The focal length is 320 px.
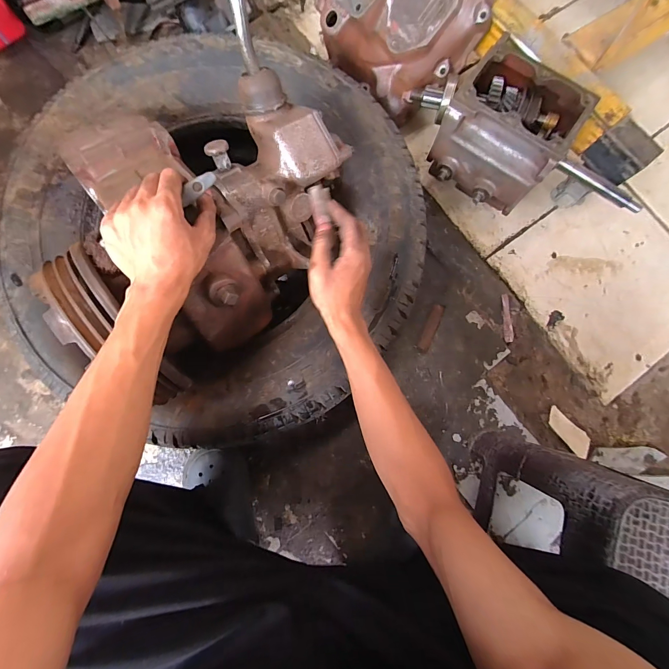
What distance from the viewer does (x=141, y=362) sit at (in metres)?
0.291

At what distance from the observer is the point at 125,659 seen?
0.290 metres

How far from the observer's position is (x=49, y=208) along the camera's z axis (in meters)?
0.500

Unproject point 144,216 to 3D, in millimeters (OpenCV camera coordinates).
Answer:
(-182, -113, 306)

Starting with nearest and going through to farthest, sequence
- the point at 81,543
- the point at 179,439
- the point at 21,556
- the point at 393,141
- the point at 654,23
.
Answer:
the point at 21,556 < the point at 81,543 < the point at 179,439 < the point at 393,141 < the point at 654,23

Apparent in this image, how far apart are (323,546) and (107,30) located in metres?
1.188

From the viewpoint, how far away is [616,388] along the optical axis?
0.675 meters

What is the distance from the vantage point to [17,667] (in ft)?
0.562

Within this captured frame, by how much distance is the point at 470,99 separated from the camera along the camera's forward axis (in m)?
0.531

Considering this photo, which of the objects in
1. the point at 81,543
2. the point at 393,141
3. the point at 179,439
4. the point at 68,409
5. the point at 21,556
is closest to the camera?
the point at 21,556

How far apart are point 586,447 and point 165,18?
4.369ft

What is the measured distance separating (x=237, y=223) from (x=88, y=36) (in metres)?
0.797

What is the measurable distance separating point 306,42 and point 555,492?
3.443 ft

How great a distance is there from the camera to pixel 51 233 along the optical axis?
501 mm

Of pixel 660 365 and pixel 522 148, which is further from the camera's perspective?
pixel 660 365

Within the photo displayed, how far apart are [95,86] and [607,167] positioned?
942 millimetres

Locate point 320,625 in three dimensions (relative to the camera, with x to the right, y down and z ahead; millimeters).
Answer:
(-16, 334, 367)

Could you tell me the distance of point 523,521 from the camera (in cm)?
63.9

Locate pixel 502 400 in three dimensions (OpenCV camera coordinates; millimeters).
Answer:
(347, 135, 659)

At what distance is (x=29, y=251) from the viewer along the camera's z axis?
49.5 centimetres

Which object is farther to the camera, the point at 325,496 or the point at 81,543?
the point at 325,496

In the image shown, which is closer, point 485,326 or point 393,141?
point 393,141

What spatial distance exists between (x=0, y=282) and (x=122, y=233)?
34.5 cm
